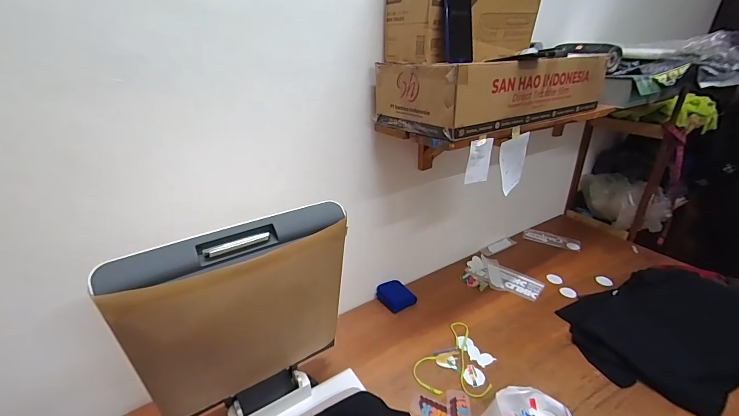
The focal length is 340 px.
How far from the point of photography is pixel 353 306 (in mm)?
1230

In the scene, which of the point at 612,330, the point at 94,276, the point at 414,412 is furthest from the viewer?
the point at 612,330

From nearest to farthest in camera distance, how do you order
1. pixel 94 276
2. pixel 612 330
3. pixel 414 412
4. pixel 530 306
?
pixel 94 276
pixel 414 412
pixel 612 330
pixel 530 306

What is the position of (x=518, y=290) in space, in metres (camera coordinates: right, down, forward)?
(0.557, 0.310, 1.276)

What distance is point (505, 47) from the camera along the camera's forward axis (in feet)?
2.879

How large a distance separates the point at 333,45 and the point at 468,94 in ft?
1.382

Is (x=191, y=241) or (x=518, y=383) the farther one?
(x=518, y=383)

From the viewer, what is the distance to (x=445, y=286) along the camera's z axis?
1.294 metres

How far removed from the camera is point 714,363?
3.159ft

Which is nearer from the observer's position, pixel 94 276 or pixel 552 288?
pixel 94 276

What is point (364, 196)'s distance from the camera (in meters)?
1.111

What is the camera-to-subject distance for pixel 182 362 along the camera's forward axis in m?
0.625

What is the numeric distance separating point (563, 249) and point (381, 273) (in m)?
0.867

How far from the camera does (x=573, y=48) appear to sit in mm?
1194

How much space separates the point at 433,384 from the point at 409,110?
74.3 cm

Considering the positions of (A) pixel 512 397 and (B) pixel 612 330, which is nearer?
(A) pixel 512 397

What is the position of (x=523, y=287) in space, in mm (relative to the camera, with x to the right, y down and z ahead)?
(583, 300, 1289)

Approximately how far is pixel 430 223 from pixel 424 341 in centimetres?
41.7

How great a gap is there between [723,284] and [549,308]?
629 millimetres

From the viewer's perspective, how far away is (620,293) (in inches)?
48.96

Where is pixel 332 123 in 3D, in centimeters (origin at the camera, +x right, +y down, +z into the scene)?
(-11.0, -25.2, 102.0)

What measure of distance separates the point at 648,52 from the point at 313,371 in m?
1.396

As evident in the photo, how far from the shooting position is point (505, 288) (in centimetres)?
128.5
